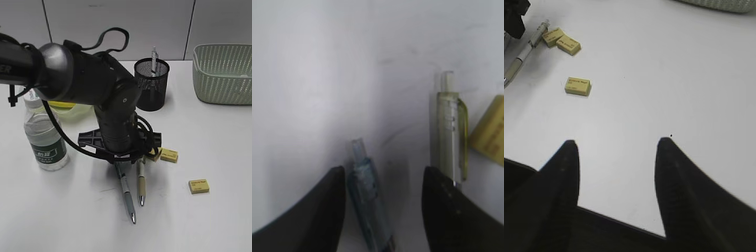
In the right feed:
- the yellow rectangular erasers at (x=578, y=85) span: 3.4 cm
- the yellow rectangular erasers at (x=578, y=85) breadth: 2.3 cm
